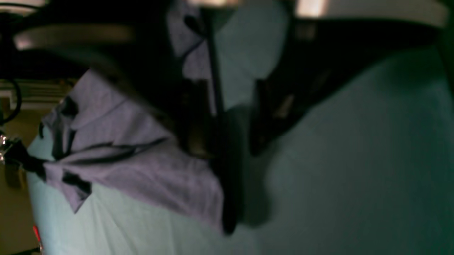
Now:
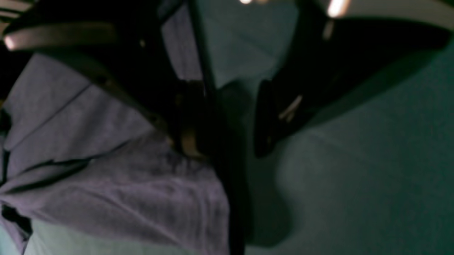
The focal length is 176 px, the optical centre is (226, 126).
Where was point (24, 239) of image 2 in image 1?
[81, 198]
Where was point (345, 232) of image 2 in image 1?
[304, 226]
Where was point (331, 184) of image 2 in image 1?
[298, 190]
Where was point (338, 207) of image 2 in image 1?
[301, 207]
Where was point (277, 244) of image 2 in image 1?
[258, 226]
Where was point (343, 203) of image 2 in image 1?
[305, 205]
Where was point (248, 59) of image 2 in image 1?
[249, 89]
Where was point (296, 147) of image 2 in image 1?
[277, 160]
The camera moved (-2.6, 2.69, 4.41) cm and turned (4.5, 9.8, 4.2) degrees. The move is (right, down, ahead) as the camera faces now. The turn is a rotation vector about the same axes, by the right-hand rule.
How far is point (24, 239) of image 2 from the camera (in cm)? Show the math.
In image 1: (81, 198)
Lens distortion: too large to triangulate
Estimated depth ≈ 32.5 cm
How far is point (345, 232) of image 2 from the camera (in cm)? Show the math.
In image 1: (304, 226)
Lens distortion: too large to triangulate
Estimated depth ≈ 11.0 cm
